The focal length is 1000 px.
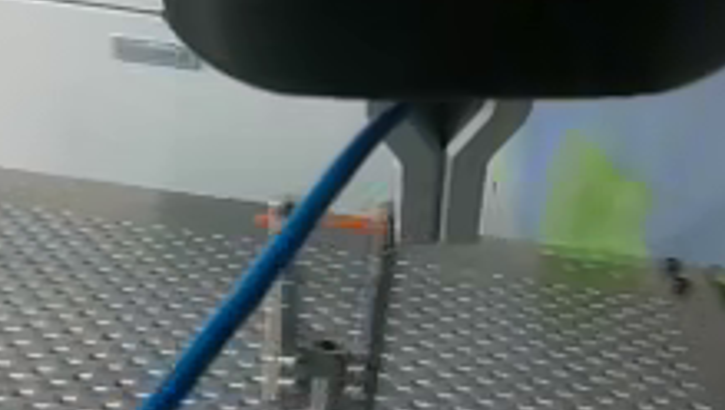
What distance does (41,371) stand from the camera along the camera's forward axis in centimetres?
48.1

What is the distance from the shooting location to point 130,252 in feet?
2.000

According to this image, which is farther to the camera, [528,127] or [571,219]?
[528,127]

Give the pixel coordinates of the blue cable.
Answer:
(210, 338)

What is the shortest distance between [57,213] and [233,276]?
13.9 cm

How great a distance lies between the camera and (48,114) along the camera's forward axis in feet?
3.916

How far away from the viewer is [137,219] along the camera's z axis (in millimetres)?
659

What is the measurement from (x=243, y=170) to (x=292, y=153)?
0.065 metres

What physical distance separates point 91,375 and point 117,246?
0.487 feet

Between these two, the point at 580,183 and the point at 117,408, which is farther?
the point at 580,183

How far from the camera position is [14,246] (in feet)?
1.973

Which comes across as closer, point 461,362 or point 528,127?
point 461,362

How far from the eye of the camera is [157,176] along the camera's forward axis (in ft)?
3.977

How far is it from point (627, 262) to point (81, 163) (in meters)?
0.750

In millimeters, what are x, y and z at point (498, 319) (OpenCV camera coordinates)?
(78, 66, 580)

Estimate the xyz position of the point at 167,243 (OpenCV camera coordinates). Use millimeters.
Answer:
(-122, 24, 628)

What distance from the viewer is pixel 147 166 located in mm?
1208

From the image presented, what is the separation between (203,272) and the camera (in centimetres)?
59.7
